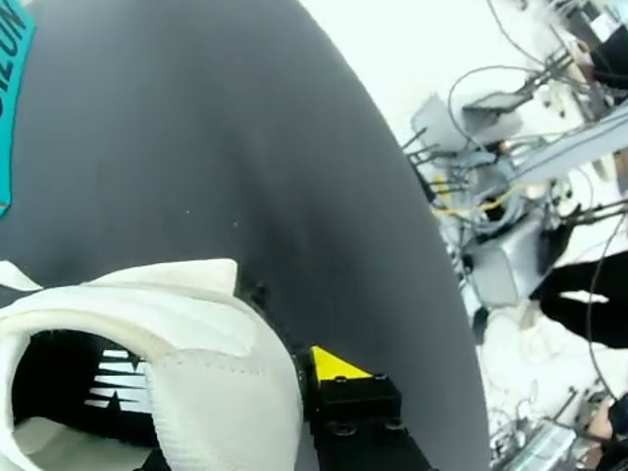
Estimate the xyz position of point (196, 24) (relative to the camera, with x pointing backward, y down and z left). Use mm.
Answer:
(-235, -241, 126)

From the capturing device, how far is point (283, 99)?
233mm

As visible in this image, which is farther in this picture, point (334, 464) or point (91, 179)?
point (91, 179)

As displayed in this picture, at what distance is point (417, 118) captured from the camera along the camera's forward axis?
0.940m

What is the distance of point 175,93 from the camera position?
0.714 feet

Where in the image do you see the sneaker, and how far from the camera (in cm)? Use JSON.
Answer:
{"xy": [62, 314], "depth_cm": 6.3}

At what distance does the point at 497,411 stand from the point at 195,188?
1603 millimetres

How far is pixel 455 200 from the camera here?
941 millimetres

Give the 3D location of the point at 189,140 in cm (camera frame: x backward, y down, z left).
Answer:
(-21.3, -8.2, 10.3)

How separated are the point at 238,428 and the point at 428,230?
0.725ft

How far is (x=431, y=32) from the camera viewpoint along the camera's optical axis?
1312mm

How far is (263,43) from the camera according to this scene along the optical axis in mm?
241

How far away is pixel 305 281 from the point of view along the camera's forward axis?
0.695ft

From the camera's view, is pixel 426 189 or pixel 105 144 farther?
pixel 426 189

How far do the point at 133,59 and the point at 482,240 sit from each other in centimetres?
109.6

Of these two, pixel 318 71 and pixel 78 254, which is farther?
pixel 318 71

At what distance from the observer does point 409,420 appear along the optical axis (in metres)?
0.208

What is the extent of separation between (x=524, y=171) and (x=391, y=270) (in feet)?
2.762
